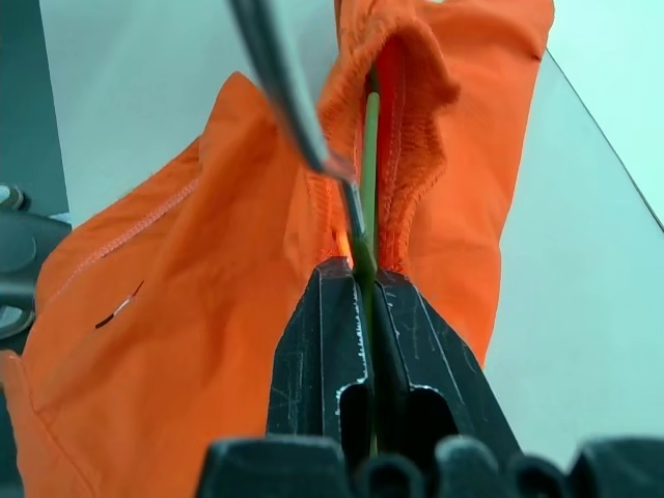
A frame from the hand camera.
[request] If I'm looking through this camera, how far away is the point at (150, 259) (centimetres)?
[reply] 23.3
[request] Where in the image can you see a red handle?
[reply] no red handle in view
